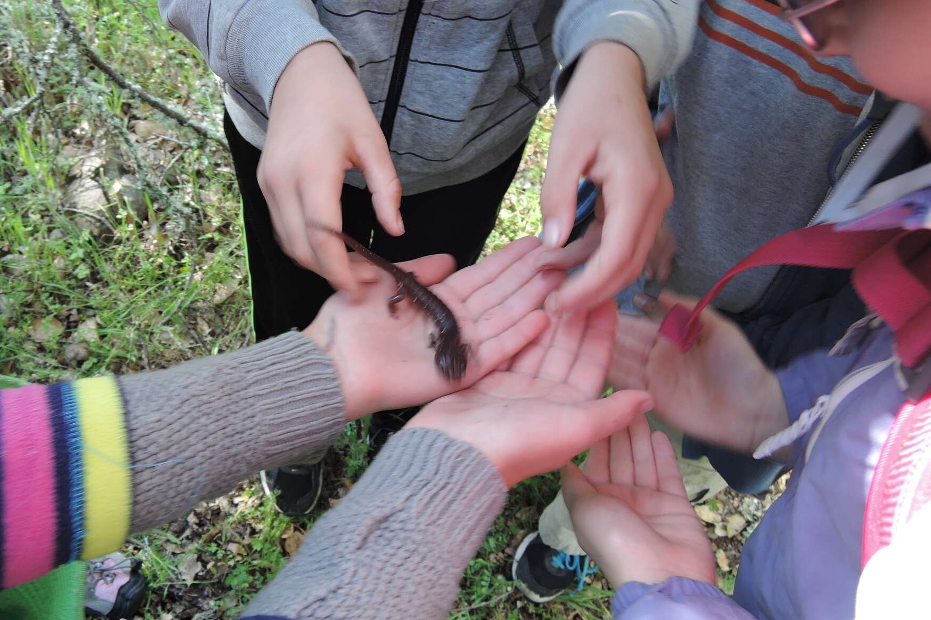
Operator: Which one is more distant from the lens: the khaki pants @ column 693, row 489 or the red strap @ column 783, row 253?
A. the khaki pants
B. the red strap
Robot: A.
